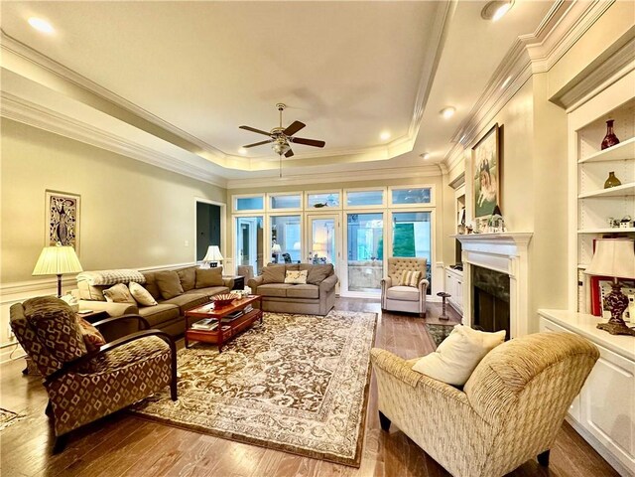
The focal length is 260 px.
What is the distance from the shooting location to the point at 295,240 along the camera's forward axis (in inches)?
266

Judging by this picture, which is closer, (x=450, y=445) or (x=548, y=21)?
(x=450, y=445)

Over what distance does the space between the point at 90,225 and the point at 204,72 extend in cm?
288

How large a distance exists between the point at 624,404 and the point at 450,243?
442 centimetres

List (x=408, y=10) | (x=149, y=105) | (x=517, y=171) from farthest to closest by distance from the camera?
(x=149, y=105)
(x=517, y=171)
(x=408, y=10)

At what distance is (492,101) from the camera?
2828 mm

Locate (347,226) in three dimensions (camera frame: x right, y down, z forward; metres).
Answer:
(0.74, -0.30, 6.27)

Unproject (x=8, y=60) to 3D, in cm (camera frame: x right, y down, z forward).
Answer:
(-297, -171, 245)

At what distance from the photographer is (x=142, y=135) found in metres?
3.98

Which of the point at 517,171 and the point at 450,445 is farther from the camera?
the point at 517,171

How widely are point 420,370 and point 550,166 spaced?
6.58ft

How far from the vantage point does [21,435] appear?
6.07 feet

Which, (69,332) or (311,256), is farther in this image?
(311,256)

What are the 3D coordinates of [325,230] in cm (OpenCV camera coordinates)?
(21, -21, 650)

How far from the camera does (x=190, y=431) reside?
1896 millimetres

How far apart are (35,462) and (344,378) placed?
2.29 meters

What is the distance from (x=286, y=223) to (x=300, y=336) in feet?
12.1

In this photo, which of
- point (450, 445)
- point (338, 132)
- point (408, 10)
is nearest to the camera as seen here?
point (450, 445)

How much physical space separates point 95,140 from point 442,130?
5.22 meters

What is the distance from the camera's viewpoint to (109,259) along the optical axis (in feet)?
13.3

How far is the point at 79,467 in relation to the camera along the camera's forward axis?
1597 millimetres

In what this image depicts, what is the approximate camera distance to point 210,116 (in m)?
3.86

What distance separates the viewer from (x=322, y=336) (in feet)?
12.1
